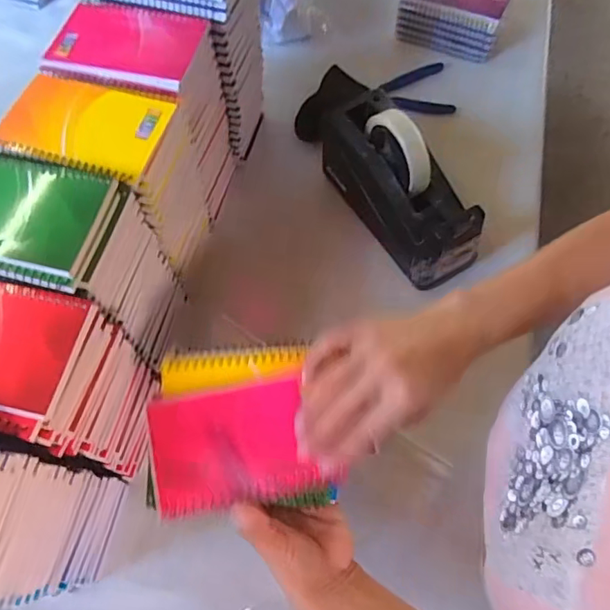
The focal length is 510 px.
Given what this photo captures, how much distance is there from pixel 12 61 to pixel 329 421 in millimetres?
706

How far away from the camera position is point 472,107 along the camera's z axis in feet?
2.191

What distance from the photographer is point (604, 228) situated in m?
0.377

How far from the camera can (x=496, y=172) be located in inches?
24.29

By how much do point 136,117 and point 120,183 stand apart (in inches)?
2.57

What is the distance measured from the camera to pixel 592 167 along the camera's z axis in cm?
159.3

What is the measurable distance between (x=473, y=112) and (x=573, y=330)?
468 mm

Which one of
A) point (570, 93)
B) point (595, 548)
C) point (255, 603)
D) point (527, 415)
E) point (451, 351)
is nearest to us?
point (595, 548)

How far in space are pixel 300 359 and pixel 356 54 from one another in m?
0.514

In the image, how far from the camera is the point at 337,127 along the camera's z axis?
53.9 centimetres

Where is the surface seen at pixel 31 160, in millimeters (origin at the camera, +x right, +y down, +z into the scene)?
(-206, -109, 386)

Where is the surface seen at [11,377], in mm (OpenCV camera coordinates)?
(-188, 46, 324)

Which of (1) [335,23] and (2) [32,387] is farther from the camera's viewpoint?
(1) [335,23]

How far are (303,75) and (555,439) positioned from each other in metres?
0.597

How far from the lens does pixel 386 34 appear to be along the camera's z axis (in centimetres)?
70.5

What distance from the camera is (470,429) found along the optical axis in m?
0.533

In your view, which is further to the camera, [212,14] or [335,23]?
[335,23]

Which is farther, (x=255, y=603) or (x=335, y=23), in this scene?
(x=335, y=23)

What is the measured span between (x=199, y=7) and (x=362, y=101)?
0.186 m

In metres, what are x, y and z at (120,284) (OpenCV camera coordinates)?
(-0.147, -0.016, 0.406)

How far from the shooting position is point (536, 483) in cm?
28.1

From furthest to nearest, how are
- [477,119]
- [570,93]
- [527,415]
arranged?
[570,93], [477,119], [527,415]

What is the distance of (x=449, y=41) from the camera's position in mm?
686
